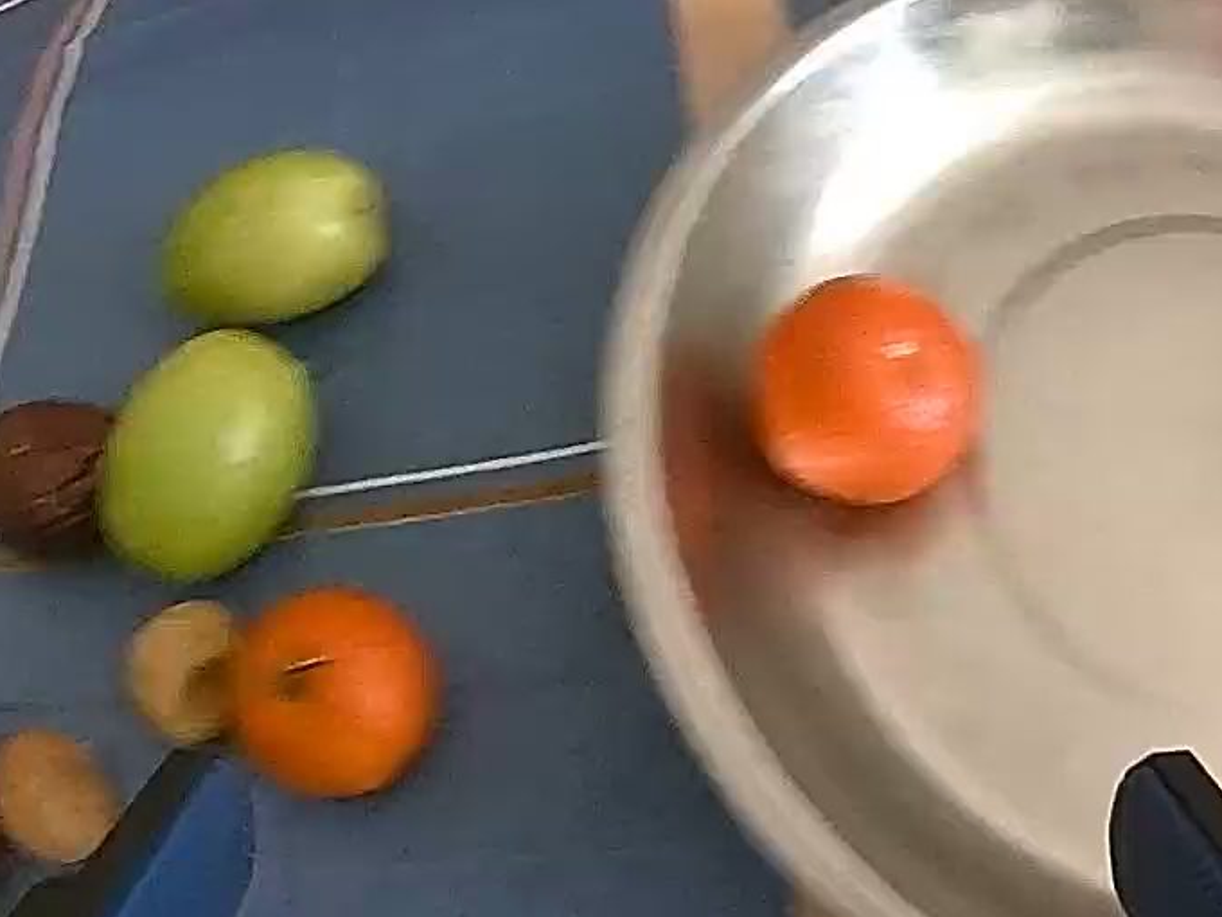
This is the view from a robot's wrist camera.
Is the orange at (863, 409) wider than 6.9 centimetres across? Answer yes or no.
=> no
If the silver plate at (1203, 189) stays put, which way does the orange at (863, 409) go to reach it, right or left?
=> right
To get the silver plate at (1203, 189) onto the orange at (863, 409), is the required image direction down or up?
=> down
